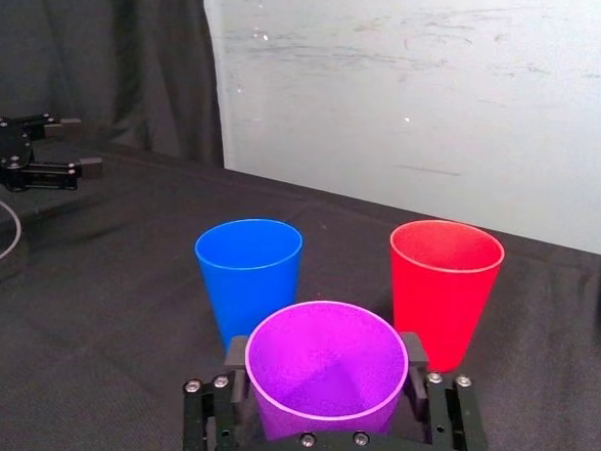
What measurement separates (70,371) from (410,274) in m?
0.222

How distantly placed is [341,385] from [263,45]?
0.795m

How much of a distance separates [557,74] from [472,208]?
245 mm

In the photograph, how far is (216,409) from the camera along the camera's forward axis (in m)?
0.144

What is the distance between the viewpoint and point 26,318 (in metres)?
0.304

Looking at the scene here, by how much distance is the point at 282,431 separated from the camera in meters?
0.149

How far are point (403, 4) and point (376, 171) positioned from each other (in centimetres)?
29.4

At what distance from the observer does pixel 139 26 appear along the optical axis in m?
0.811

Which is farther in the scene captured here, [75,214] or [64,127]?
[75,214]

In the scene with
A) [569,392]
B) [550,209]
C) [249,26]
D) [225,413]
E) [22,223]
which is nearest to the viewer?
[225,413]

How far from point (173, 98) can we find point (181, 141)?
97 mm

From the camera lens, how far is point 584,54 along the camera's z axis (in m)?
0.556

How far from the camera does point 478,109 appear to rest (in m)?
0.656

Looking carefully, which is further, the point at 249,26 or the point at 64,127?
the point at 249,26

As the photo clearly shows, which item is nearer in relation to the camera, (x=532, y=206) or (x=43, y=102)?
(x=532, y=206)

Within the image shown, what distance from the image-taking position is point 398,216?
46.1 cm

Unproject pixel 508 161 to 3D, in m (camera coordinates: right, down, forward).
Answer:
(0.342, -0.106, 0.660)

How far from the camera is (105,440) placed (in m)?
0.213

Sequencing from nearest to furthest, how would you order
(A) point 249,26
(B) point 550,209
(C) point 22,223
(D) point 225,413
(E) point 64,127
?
(D) point 225,413 → (E) point 64,127 → (C) point 22,223 → (B) point 550,209 → (A) point 249,26

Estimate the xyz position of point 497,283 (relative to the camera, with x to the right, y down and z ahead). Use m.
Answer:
(0.166, 0.049, 0.339)

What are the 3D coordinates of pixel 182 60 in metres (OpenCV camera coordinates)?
(-0.256, -0.357, 0.867)

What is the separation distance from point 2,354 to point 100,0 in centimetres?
72.4

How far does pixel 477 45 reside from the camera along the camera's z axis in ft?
2.046
